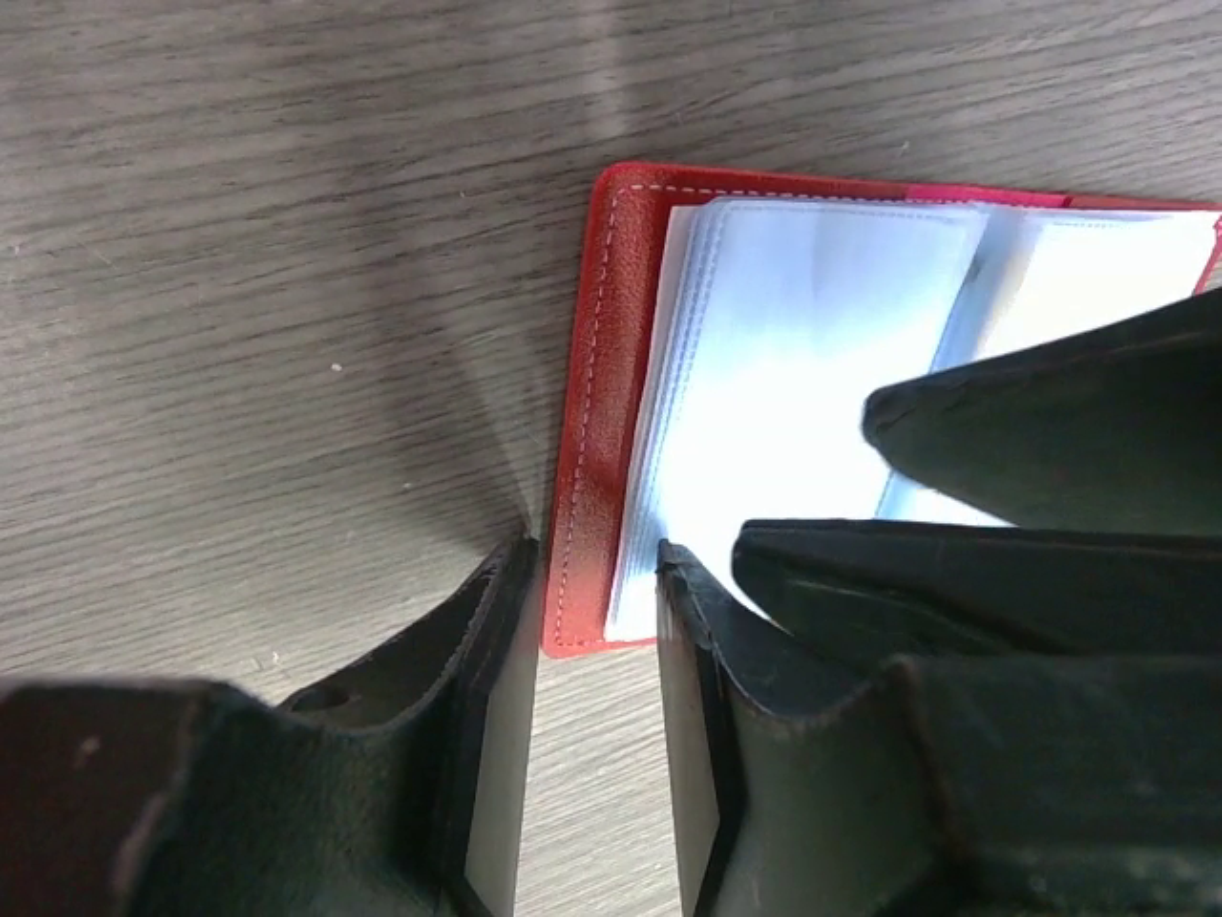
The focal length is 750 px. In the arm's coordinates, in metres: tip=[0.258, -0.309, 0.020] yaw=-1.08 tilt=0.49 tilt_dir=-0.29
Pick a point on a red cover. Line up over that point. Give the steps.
Red cover: pixel (634, 191)
Going straight down, the gripper lands at: (591, 546)
Error right in the image ≈ 0.008 m
Error up in the image ≈ 0.068 m
Image right, in the arm's axes = (cos(yaw), sin(yaw)) = (cos(-1.08), sin(-1.08)) = (0.471, -0.882)
Image up, in the arm's axes = (-sin(yaw), cos(yaw)) = (0.882, 0.471)
Move = error right × image right + error up × image up = 0.008 × (0.471, -0.882) + 0.068 × (0.882, 0.471) = (0.064, 0.025) m
Target = tip + move = (0.258, -0.309) + (0.064, 0.025) = (0.322, -0.284) m
Length of the move = √(0.064² + 0.025²) = 0.069 m
Lined up already (within 0.02 m)? 0.069 ≥ 0.02, so no
